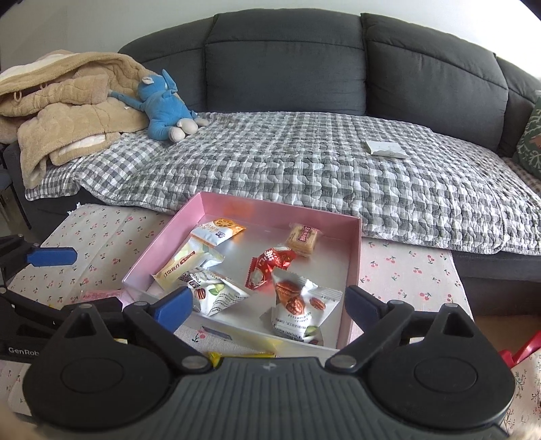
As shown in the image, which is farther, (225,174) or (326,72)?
(326,72)

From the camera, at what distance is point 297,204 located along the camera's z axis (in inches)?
15.04

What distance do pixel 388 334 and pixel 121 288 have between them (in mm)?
353

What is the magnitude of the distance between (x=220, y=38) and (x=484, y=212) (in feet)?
3.17

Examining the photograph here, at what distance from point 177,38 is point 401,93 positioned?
2.928 ft

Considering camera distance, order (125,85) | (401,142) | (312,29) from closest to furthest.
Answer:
(401,142), (312,29), (125,85)

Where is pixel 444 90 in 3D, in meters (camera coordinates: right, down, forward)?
(0.584, -0.464, 0.584)

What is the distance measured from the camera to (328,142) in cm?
50.5

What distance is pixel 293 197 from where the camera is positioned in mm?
386

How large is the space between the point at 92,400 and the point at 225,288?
222mm

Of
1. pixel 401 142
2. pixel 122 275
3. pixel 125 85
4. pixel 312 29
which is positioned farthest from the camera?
pixel 125 85

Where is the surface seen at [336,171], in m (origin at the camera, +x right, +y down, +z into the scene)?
(0.111, -0.095, 0.393)

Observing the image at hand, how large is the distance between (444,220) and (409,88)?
1.835ft

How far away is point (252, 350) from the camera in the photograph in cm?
23.9

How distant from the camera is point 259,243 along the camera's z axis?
0.36 metres

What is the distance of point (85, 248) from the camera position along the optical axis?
0.37 metres

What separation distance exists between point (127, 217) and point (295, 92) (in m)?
0.62

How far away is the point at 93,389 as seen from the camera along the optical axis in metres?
0.04

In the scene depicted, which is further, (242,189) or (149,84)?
(149,84)

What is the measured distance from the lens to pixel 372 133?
557 mm

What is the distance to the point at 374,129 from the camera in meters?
0.59

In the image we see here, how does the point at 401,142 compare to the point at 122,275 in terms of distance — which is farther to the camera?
the point at 401,142

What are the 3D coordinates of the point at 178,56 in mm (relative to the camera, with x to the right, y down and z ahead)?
(-353, -686, 776)
